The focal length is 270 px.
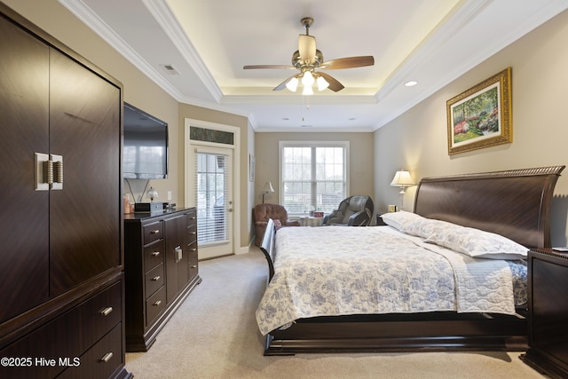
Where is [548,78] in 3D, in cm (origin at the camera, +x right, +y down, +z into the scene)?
(210, -88, 215)

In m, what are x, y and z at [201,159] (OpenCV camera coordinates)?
(-1.40, -0.51, 4.55)

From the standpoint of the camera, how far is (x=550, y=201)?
2037mm

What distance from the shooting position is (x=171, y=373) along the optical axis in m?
1.86

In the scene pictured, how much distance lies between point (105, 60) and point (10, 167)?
77.4 inches

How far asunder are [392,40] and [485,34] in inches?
38.0

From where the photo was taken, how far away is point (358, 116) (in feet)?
17.6

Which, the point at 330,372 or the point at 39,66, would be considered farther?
the point at 330,372

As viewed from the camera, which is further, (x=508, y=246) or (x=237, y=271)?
(x=237, y=271)

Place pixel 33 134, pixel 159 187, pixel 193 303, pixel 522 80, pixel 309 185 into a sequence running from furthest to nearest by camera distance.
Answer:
1. pixel 309 185
2. pixel 159 187
3. pixel 193 303
4. pixel 522 80
5. pixel 33 134

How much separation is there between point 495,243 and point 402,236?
103cm

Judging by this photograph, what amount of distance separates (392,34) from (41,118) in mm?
3295

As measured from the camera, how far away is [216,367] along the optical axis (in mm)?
1911

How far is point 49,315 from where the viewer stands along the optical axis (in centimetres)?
116

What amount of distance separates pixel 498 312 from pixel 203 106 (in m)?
4.52

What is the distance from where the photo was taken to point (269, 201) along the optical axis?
6496mm

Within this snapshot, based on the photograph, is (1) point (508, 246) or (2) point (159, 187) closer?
(1) point (508, 246)

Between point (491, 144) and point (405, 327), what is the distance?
6.64ft

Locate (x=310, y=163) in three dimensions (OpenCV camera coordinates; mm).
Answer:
(636, -625, 6562)

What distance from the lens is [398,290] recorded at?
2.01m

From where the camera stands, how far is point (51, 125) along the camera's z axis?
3.89 feet

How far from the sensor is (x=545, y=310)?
1.78 metres

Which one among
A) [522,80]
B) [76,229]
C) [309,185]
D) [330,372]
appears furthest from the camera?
[309,185]
